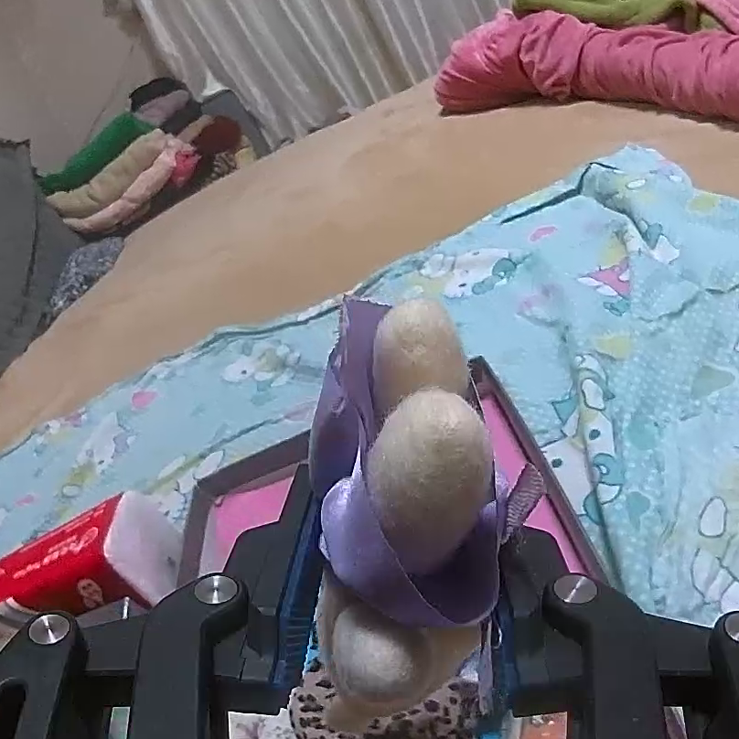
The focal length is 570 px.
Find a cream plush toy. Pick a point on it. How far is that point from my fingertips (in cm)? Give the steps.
Where the fingertips would meet: at (406, 491), depth ≈ 12.9 cm
Cream plush toy: at (426, 469), depth ≈ 7.3 cm
Ahead = object depth − fingertip depth = 7.3 − 12.9 = -5.6 cm
Right of the fingertips ≈ 0.2 cm
Down from the fingertips ≈ -1.9 cm
Distance = √(ahead² + right² + down²) = √((-5.6)² + 0.2² + (-1.9)²) = 5.9 cm
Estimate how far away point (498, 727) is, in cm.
17.9
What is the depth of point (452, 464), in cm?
7.3
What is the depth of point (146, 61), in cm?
240.8
